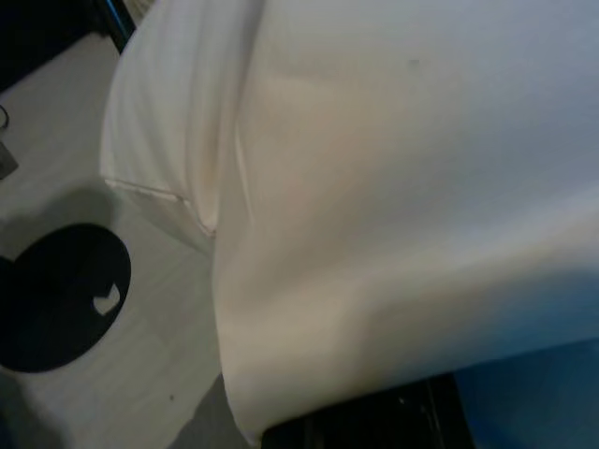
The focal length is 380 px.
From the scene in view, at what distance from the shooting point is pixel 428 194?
0.07 m

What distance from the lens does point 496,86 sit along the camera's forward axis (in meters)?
0.06

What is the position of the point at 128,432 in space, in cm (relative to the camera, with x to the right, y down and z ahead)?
(-28.0, 33.6, 61.1)

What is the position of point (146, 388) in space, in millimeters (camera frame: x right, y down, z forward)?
(-262, 276, 637)

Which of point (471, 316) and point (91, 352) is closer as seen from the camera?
point (471, 316)

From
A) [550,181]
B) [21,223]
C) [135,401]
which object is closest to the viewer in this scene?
[550,181]

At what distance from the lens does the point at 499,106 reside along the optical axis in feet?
0.20

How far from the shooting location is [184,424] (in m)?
0.59

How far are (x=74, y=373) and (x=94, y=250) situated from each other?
0.24m

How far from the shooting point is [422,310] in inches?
2.49

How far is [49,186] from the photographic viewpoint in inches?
34.91

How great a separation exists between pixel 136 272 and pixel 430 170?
2.556 ft

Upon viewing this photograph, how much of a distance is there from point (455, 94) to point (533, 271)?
3.2 cm

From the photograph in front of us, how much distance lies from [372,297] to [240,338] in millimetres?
26

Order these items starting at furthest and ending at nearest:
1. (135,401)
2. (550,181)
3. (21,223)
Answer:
(21,223), (135,401), (550,181)

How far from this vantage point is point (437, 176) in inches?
2.59

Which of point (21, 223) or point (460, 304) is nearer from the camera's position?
point (460, 304)

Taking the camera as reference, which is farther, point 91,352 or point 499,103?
point 91,352

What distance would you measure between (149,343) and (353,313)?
2.288 ft

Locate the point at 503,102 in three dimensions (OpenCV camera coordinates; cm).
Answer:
(3.3, -2.0, 6.2)

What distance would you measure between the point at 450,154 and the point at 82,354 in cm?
79.7

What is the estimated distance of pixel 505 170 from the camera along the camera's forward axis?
62mm

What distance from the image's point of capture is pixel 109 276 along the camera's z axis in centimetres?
75.0
